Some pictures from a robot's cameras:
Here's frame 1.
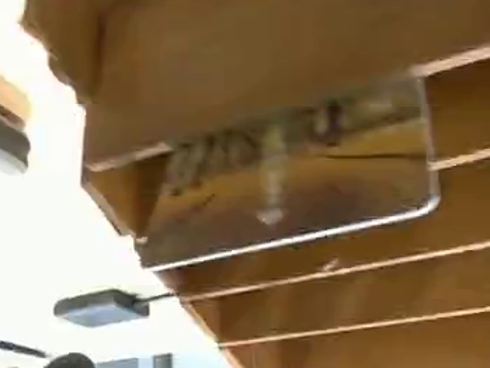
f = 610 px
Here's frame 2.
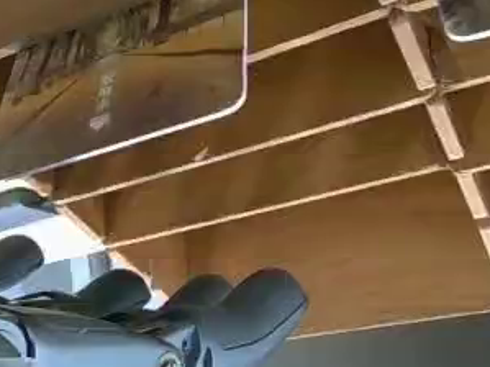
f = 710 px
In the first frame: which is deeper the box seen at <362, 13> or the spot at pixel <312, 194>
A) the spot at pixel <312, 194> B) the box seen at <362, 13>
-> B) the box seen at <362, 13>
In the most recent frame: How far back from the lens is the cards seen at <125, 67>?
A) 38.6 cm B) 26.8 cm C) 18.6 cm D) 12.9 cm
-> D) 12.9 cm
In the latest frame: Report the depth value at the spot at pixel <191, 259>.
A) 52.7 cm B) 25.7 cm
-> B) 25.7 cm
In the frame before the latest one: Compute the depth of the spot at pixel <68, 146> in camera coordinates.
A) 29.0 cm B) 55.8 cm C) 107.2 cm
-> A) 29.0 cm
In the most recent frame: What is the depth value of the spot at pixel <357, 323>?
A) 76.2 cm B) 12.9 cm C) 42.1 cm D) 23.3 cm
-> D) 23.3 cm
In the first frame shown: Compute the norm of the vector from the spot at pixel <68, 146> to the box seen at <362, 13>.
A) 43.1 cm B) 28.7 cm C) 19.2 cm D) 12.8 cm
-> C) 19.2 cm
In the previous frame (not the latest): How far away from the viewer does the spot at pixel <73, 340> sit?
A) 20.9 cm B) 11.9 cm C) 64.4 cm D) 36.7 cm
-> C) 64.4 cm
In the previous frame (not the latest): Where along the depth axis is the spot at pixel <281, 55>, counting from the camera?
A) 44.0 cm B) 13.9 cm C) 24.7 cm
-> B) 13.9 cm
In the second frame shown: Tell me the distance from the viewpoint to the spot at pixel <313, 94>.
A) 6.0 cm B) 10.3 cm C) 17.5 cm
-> C) 17.5 cm
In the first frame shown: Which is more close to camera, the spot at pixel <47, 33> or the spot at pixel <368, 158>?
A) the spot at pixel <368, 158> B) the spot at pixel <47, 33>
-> A) the spot at pixel <368, 158>
